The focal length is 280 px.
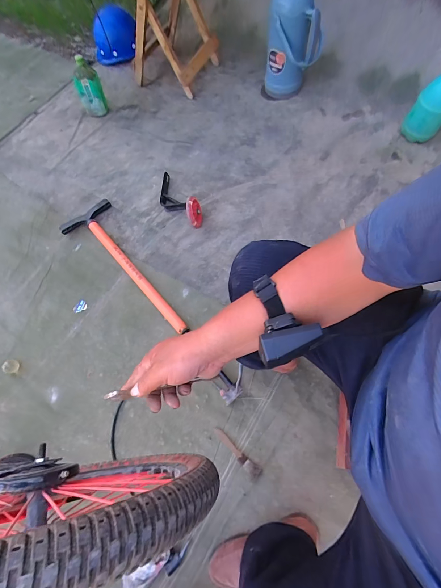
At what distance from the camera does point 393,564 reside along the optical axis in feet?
1.086

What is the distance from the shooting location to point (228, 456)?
74.4 centimetres

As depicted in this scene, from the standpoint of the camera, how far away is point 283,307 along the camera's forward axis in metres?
0.323

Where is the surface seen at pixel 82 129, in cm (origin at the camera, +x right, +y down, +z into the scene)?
(-59.1, -70.4, 121.1)

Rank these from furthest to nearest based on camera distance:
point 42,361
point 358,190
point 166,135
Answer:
1. point 166,135
2. point 358,190
3. point 42,361

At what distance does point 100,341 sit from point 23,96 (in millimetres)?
1220

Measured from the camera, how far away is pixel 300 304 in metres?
0.319

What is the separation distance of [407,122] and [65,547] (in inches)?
54.37

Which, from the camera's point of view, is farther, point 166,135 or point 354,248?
point 166,135

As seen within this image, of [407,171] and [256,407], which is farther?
[407,171]

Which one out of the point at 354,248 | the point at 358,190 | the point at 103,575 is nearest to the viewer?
the point at 103,575

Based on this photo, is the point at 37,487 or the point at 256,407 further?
the point at 256,407

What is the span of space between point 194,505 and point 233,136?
3.976ft

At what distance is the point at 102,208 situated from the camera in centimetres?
103.4

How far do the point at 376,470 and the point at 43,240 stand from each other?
1.158 metres

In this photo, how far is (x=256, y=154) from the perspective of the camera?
1118 millimetres

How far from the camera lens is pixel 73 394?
82.0 cm

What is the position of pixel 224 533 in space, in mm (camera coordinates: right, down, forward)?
(10, 587, 692)

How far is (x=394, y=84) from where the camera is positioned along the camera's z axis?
3.631 ft

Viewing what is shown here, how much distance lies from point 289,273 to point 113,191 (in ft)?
3.225

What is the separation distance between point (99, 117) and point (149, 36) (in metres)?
0.368

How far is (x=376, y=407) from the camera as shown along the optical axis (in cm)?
32.6

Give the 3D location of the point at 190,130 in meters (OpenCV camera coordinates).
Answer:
(-0.125, -0.695, 1.198)
